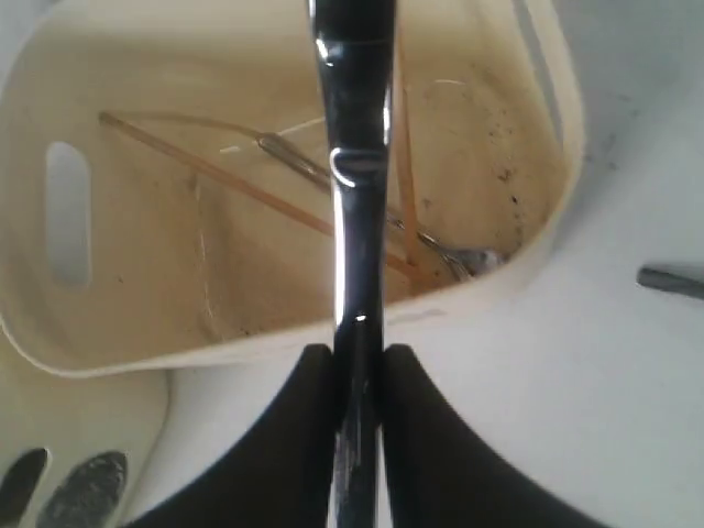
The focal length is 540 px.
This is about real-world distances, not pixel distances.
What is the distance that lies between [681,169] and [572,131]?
0.484 ft

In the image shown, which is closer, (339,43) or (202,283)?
(339,43)

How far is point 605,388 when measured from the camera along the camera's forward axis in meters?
0.28

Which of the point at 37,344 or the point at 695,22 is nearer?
the point at 37,344

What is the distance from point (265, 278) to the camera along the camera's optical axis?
1.179 feet

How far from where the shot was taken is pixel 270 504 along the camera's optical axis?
0.06 m

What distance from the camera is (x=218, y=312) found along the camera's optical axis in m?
0.36

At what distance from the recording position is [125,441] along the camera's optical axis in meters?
0.31

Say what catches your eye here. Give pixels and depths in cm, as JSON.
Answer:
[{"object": "knife", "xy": [354, 165], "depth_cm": 8.9}, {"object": "spoon", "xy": [298, 160], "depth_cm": 37.4}]

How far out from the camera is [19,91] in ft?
0.87

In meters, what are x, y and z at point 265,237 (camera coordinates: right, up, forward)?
(-0.058, 0.002, 0.369)

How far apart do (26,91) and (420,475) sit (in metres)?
0.28

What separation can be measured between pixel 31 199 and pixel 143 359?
0.09 metres

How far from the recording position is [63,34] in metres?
0.27

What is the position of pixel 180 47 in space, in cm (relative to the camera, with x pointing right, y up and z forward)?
(-9.3, 10.6, 30.1)

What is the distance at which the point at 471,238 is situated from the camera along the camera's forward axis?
32.0cm

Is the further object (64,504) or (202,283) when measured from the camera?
(202,283)

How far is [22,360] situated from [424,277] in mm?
208
